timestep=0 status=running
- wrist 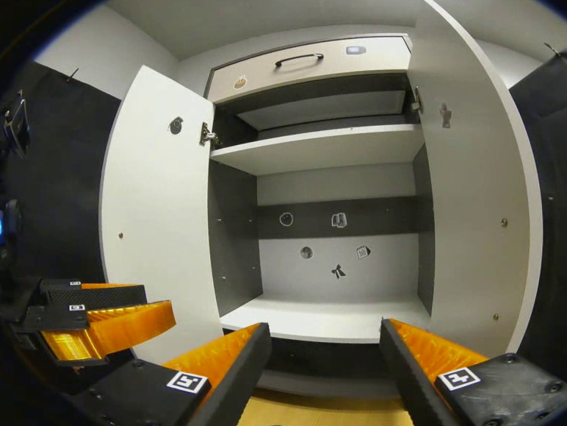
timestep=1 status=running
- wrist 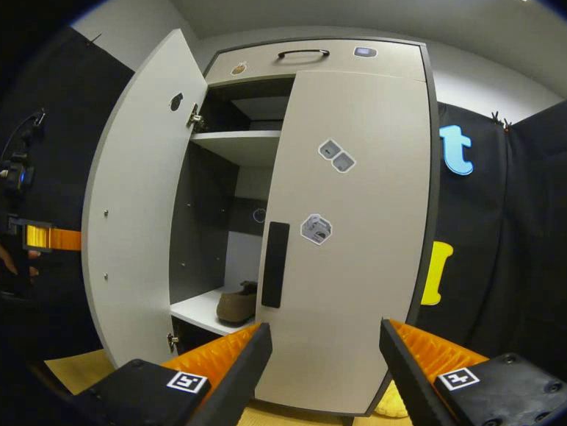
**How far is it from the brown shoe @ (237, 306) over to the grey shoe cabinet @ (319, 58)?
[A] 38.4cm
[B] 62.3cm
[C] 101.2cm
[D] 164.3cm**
[B] 62.3cm

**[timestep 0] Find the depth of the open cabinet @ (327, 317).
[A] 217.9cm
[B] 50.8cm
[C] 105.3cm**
[B] 50.8cm

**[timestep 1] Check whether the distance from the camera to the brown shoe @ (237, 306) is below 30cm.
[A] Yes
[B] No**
[B] No

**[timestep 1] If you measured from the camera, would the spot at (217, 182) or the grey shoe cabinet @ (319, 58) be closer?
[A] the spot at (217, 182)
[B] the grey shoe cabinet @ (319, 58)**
[B] the grey shoe cabinet @ (319, 58)

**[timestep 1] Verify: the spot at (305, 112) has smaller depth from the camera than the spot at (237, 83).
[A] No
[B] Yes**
[B] Yes

